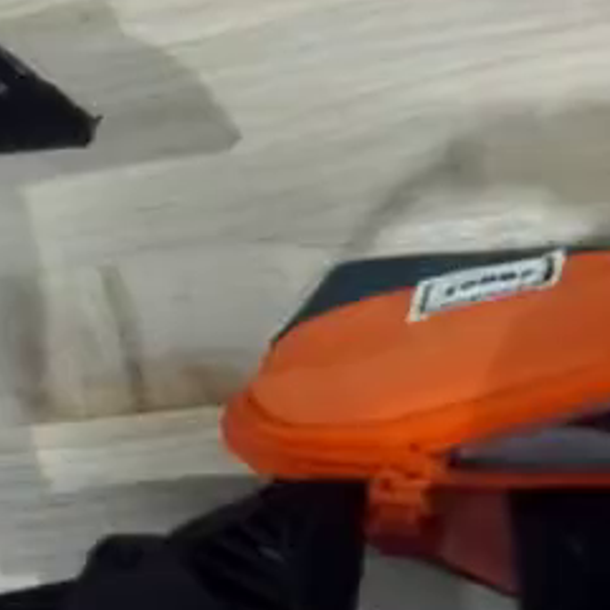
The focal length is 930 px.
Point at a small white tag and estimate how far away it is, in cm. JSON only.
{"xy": [474, 284], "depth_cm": 21.4}
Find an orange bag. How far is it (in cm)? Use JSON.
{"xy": [439, 353], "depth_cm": 19.8}
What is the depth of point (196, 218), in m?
0.272
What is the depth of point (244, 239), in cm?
27.0
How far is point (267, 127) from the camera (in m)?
0.264
